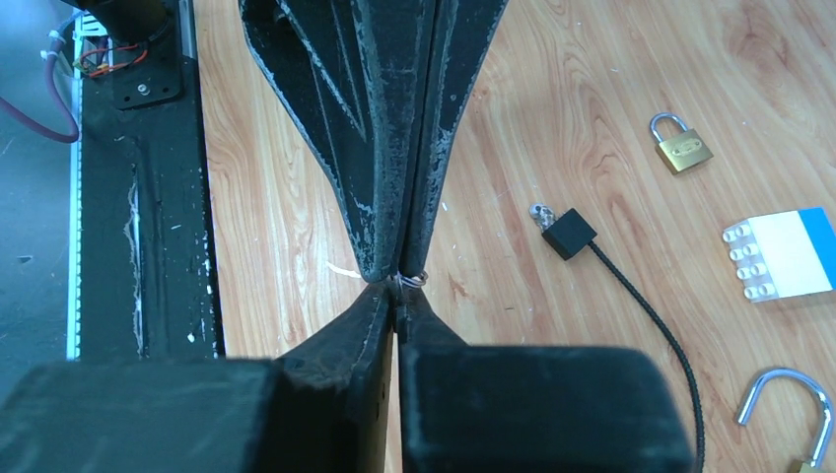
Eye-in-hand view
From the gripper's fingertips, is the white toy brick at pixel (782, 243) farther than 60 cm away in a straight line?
No.
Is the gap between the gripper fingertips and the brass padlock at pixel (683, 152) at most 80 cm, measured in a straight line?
Yes.
